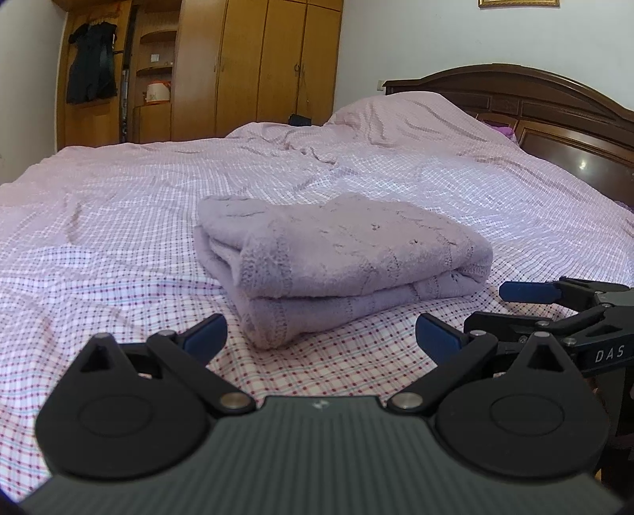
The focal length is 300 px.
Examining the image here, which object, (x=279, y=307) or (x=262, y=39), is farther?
(x=262, y=39)

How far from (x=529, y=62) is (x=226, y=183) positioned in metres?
1.94

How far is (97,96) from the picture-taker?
2.22 meters

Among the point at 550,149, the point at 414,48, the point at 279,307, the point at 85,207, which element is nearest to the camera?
the point at 279,307

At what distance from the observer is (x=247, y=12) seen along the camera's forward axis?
7.797ft

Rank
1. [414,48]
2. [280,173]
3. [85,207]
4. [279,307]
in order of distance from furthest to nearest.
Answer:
[414,48], [280,173], [85,207], [279,307]

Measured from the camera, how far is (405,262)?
0.20 m

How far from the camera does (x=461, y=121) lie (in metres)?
1.34

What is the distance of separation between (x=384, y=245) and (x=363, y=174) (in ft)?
1.77

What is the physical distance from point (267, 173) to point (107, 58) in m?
3.36

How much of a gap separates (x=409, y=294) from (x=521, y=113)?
1829 millimetres

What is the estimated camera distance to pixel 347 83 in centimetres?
307.2

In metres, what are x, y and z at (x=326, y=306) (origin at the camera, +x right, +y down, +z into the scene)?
(0.002, 0.036, 0.182)

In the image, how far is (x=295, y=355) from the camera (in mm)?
174

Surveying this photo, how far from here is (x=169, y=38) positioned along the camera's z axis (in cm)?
247.3

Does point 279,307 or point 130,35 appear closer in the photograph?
point 279,307

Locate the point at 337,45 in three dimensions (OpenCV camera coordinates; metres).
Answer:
(0.171, -2.518, 3.053)

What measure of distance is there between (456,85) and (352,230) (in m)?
2.08

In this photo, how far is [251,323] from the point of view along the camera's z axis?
172 millimetres

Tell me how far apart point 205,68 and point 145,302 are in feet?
10.30

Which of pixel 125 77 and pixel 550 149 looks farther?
pixel 125 77

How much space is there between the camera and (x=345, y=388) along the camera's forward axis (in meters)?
0.15

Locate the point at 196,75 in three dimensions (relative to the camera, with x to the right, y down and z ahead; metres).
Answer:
(-1.295, -1.760, 2.444)
